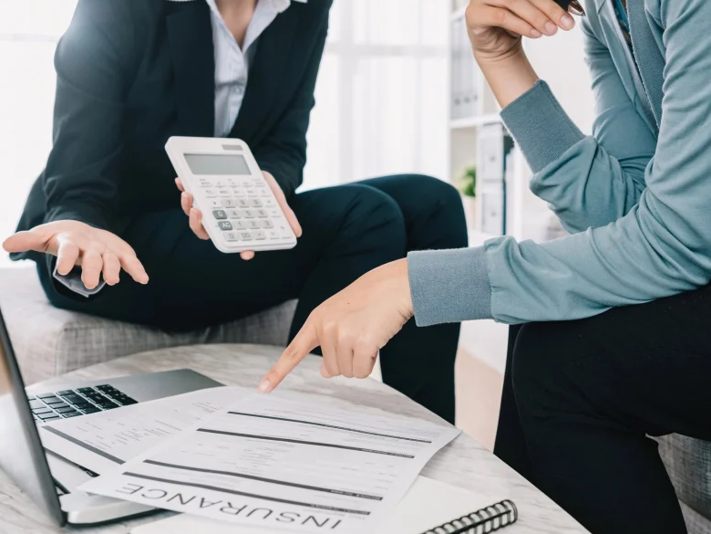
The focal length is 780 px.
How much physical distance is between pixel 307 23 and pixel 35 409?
2.63 ft

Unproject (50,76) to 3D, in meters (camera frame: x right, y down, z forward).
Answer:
(-1.09, -0.68, 2.82)

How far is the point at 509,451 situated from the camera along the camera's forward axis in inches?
30.4

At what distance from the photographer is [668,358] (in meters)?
0.54

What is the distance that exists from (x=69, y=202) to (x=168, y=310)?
0.63 feet

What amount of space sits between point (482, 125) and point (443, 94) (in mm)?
589

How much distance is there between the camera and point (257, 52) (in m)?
1.20

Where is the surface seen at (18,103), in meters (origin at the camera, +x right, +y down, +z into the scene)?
(-1.19, -0.58, 2.78)

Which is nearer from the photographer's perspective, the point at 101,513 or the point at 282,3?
the point at 101,513

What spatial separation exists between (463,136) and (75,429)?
8.81 feet

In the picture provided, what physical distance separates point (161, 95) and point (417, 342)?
0.53 metres

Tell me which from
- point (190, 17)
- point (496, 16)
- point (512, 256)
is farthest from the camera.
point (190, 17)

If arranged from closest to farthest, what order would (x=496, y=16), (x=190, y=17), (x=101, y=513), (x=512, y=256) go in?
(x=101, y=513) → (x=512, y=256) → (x=496, y=16) → (x=190, y=17)

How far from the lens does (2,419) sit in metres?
0.50

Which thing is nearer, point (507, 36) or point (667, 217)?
point (667, 217)

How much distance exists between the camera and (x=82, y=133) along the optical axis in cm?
106

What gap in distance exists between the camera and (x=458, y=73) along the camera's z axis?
9.54 ft

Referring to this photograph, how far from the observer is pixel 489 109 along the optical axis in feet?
8.87

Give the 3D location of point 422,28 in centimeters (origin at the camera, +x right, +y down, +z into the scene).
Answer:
(27, -96, 312)

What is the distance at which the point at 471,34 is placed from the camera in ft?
2.65

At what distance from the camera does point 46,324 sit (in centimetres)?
105

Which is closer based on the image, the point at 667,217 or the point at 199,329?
the point at 667,217

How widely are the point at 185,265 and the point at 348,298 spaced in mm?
519
